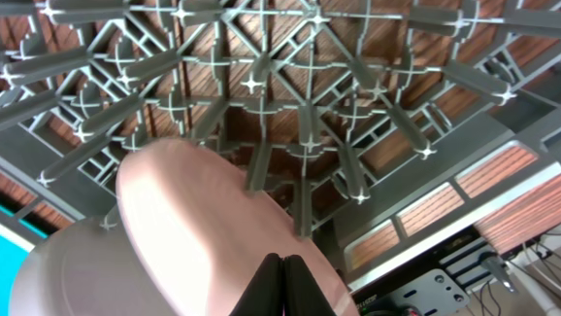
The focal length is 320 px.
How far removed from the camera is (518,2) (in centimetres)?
22.0

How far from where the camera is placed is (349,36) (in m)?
0.24

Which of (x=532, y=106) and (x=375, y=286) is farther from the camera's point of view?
(x=375, y=286)

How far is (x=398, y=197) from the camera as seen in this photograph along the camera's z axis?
260mm

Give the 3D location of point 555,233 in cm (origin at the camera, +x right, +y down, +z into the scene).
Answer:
(110.6, 30.4, 124.7)

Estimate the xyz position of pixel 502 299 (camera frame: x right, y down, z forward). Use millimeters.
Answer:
(985, 629, 1382)

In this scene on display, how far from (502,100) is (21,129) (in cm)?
37.6

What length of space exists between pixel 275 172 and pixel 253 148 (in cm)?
3.7

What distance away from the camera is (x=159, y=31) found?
250 mm

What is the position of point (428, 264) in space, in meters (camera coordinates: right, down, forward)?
(0.159, 0.115, 0.336)

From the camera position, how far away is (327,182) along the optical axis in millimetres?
302

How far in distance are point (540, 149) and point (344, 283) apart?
0.16 metres

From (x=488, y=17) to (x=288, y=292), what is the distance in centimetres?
25.9

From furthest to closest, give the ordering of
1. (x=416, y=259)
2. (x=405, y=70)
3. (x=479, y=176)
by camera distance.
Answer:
(x=416, y=259)
(x=405, y=70)
(x=479, y=176)

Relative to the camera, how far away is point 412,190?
25.4 centimetres

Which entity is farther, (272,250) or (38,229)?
(38,229)

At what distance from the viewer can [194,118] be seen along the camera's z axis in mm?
286

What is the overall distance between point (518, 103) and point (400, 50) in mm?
99

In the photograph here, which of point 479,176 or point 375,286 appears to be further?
point 375,286

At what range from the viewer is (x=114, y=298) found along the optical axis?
20.5cm

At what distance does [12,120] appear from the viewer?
232 millimetres

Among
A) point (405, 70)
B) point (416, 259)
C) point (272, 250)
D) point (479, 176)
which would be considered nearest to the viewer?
point (272, 250)

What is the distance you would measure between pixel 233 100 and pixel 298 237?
5.01 inches
